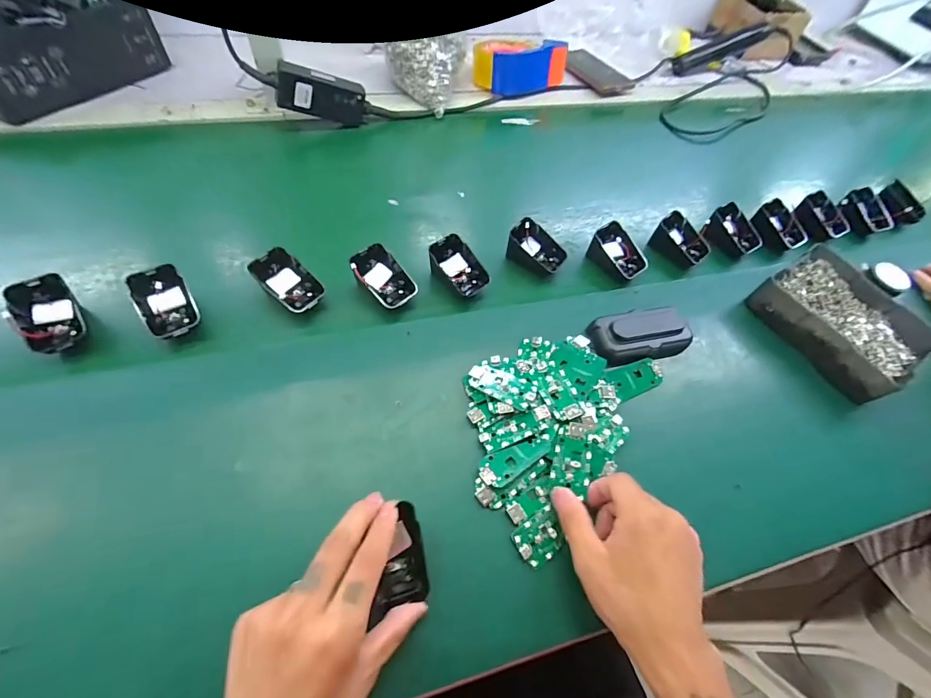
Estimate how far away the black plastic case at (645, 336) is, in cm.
42.6
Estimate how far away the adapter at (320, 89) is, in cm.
57.2
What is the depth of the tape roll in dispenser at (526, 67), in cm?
68.9
